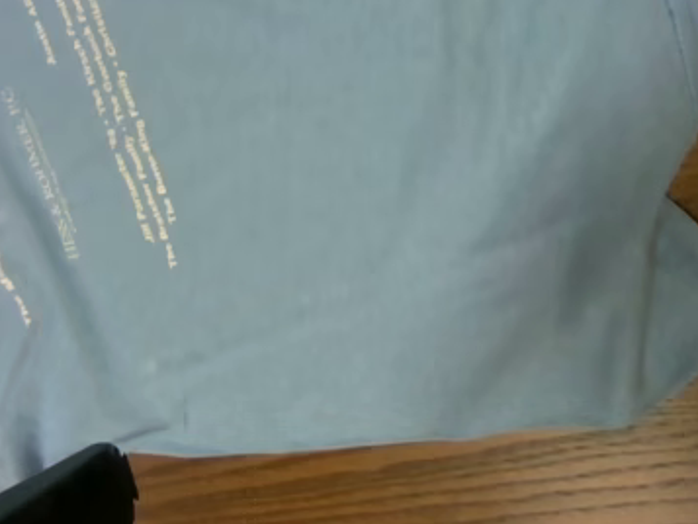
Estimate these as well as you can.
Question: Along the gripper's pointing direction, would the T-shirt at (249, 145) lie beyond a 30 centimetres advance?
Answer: No

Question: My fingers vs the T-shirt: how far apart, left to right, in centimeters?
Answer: Left by 8.0 centimetres

